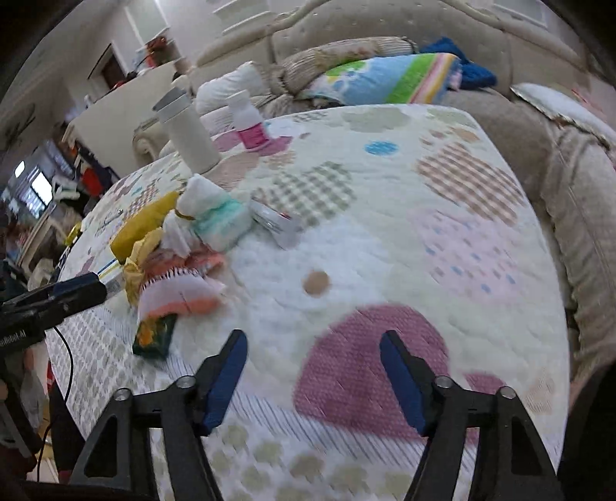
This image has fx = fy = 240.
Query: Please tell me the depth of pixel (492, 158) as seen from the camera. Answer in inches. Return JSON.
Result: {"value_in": 8.1}
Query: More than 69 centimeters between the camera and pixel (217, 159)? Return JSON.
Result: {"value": false}
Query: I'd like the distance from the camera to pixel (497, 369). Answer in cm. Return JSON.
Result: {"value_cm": 10.4}
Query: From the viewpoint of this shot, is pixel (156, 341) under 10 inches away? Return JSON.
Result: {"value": true}
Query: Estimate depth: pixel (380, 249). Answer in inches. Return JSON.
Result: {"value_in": 7.0}
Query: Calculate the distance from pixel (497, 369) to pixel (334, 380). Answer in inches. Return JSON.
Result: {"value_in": 4.2}
